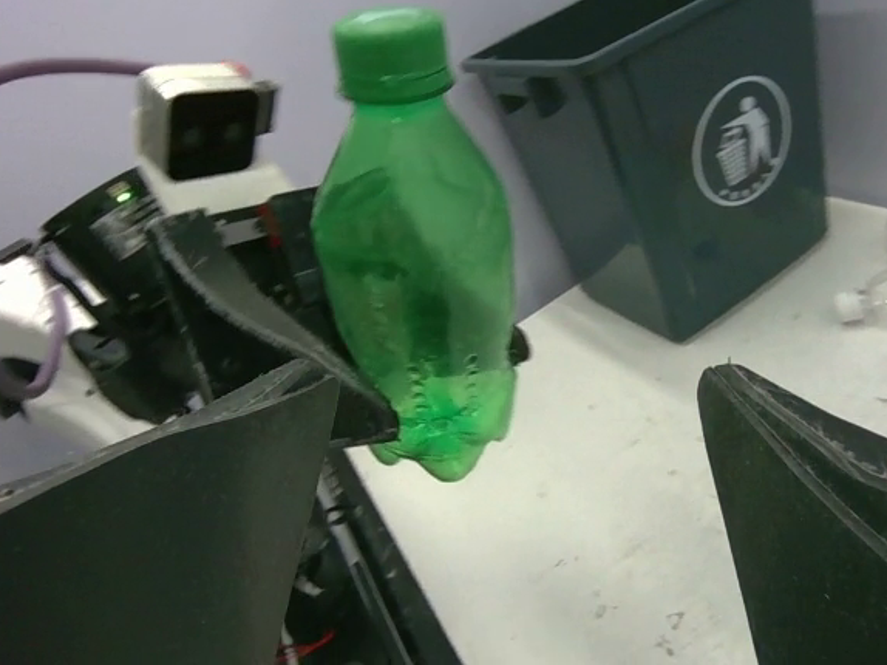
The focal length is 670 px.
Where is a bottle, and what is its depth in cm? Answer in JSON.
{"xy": [411, 212], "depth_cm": 18.4}
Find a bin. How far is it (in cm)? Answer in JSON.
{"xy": [654, 88], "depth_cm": 60.0}
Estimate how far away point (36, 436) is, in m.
0.704
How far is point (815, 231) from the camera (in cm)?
79.9
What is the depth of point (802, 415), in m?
0.107
